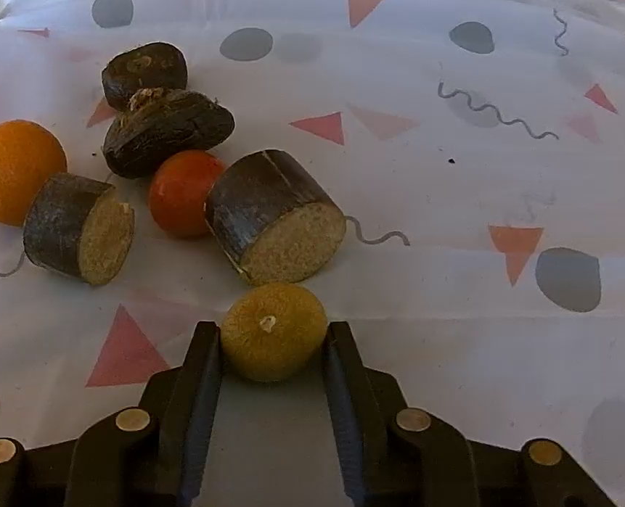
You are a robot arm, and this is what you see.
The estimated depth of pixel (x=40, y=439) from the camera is 100 mm.
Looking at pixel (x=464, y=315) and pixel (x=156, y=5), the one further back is pixel (x=156, y=5).
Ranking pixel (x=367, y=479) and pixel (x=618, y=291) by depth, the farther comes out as pixel (x=618, y=291).
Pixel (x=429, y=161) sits 181 mm from the camera.
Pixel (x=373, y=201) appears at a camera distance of 165 mm.
